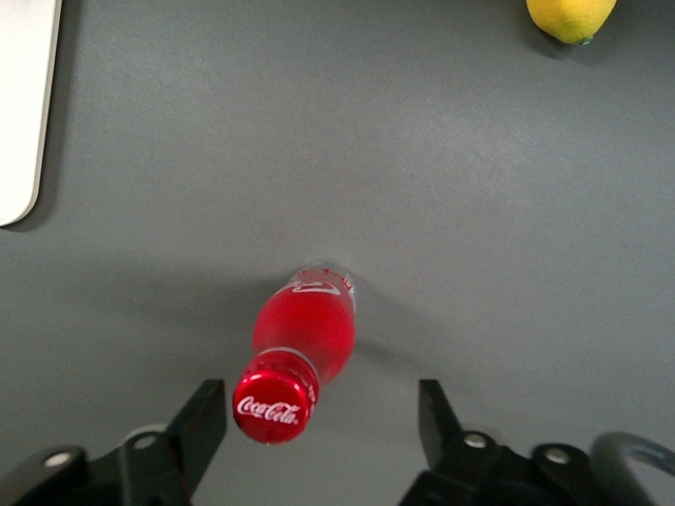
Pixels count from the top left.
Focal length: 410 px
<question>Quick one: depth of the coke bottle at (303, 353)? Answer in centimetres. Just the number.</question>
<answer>14.4</answer>
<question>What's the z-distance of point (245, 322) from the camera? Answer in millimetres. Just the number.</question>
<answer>317</answer>
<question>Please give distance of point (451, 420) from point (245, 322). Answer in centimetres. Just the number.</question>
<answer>22.9</answer>
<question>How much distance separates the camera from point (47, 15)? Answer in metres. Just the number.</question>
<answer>0.298</answer>
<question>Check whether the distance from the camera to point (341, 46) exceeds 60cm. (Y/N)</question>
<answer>N</answer>
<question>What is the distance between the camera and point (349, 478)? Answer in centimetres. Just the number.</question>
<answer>32.7</answer>
